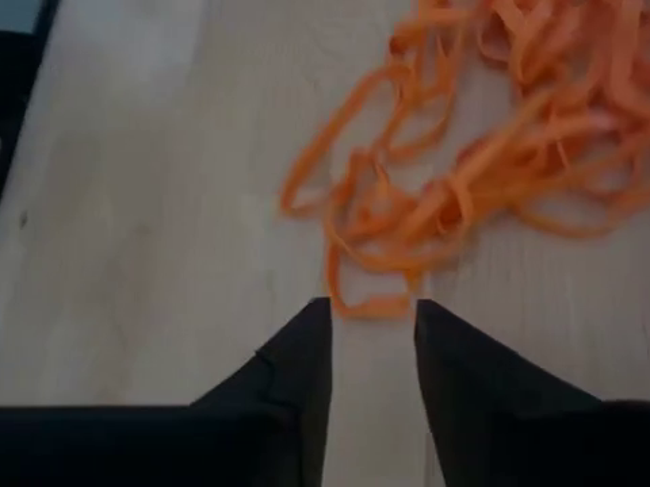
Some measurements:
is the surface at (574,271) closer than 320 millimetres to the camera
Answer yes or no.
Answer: yes
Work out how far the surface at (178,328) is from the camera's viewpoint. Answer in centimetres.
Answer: roughly 19.0 centimetres
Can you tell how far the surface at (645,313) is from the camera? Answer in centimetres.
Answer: roughly 13.5 centimetres
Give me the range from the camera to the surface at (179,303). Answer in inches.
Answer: roughly 7.6 inches
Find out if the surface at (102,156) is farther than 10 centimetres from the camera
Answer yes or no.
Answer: yes
